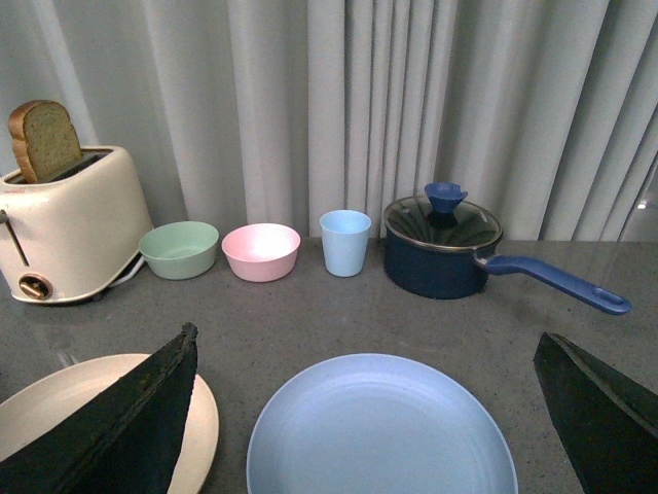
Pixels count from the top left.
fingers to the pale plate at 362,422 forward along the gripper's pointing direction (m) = 0.18
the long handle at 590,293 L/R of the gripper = right
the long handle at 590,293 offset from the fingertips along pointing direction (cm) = 28
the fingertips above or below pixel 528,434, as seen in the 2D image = above
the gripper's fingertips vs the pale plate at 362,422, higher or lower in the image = higher
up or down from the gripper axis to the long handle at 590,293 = down
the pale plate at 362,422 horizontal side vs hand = right
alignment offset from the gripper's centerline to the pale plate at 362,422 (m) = right 0.02, down 0.27
